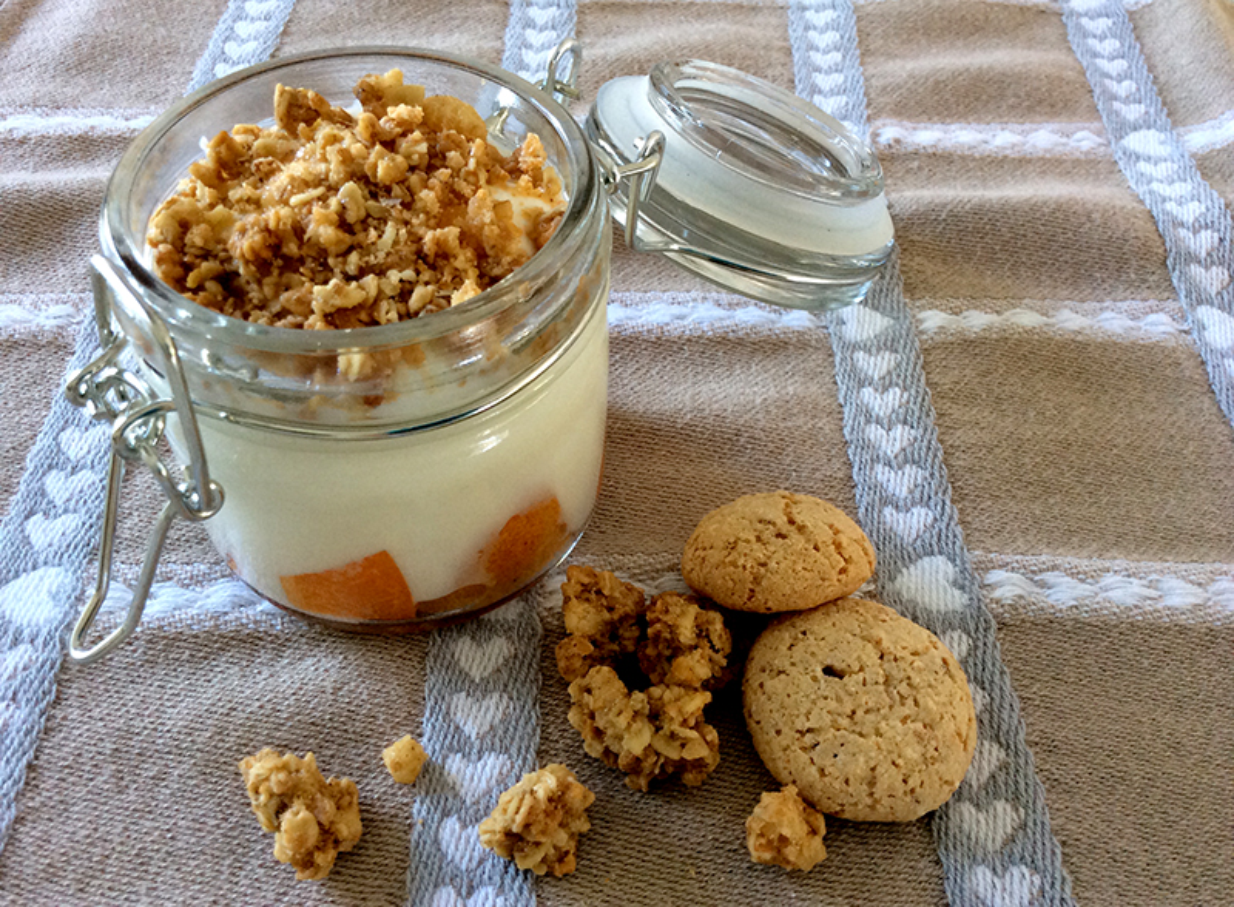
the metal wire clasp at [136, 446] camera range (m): 0.26
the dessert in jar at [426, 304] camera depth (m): 0.26
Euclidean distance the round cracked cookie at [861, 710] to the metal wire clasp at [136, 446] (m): 0.13
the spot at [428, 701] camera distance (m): 0.30
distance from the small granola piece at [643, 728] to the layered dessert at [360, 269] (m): 0.09
